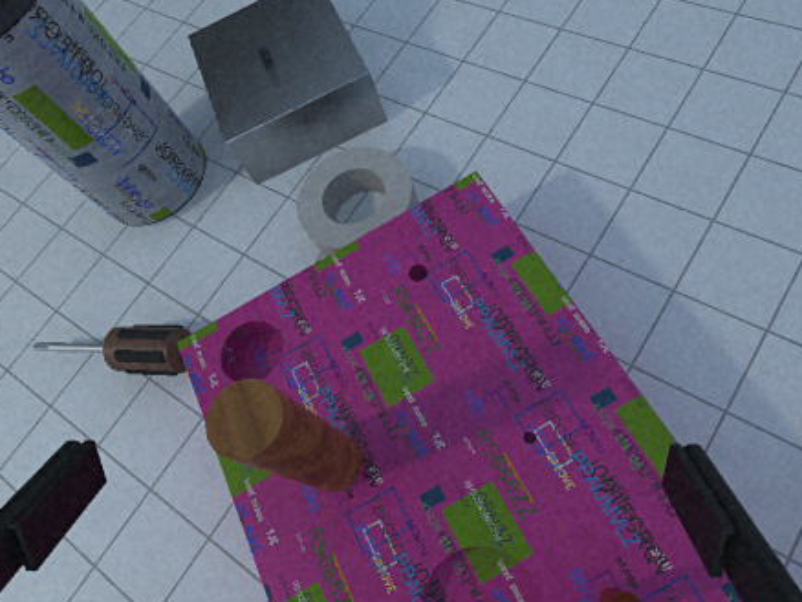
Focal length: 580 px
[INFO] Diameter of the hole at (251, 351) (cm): 2.8 centimeters
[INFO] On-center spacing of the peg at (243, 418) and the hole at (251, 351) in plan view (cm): 6.1 centimeters
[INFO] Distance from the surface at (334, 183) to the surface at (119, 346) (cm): 12.8 centimeters
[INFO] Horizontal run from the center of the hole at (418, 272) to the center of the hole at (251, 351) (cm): 7.7 centimeters
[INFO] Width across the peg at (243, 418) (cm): 2.2 centimeters
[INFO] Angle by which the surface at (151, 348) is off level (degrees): 9 degrees
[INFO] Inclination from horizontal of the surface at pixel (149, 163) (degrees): 90 degrees
